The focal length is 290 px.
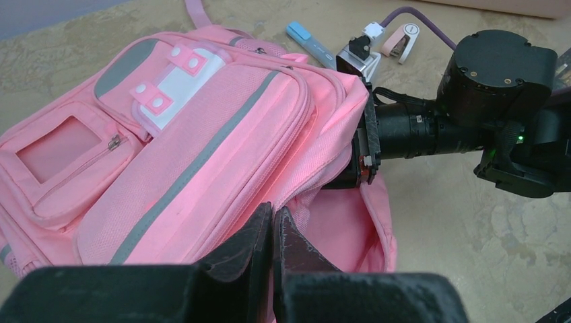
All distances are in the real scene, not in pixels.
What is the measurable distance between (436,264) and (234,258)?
0.370 meters

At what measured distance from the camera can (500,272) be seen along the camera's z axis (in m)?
0.370

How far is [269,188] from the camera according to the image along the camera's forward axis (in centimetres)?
19.7

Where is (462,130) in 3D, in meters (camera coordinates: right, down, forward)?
(0.158, -0.029, 0.262)

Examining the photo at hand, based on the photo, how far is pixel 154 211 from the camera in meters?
0.201

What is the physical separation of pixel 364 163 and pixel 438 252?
204 mm

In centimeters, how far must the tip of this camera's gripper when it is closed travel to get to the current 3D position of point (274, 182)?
5.2

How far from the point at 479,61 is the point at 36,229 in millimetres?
398

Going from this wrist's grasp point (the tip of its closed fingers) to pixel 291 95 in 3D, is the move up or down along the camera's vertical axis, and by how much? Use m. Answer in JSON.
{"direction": "up", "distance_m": 0.072}

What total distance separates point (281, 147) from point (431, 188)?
29.5 centimetres

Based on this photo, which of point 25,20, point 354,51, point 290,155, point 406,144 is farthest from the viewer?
point 25,20

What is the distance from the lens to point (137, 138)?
0.282 metres

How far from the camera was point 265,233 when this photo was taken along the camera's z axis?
10.3 cm

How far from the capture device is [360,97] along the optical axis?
0.735 feet

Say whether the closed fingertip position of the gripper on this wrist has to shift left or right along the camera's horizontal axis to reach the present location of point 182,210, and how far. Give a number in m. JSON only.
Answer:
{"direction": "left", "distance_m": 0.063}

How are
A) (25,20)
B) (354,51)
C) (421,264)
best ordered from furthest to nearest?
(25,20)
(421,264)
(354,51)

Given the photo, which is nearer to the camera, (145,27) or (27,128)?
(27,128)

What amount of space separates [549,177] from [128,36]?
0.572m

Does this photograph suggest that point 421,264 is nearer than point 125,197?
No

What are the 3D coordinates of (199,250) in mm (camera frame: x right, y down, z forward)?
(-54, 54, 176)

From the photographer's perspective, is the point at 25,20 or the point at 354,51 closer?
the point at 354,51

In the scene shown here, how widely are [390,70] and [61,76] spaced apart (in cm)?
51.1

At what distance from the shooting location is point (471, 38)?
0.222 metres

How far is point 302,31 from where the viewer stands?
464mm

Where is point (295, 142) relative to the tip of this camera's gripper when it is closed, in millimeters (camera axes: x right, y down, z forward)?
(12, -38, 56)

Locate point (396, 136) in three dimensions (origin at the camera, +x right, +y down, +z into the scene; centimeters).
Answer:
(10.1, -2.5, 27.2)

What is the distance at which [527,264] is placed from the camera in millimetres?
375
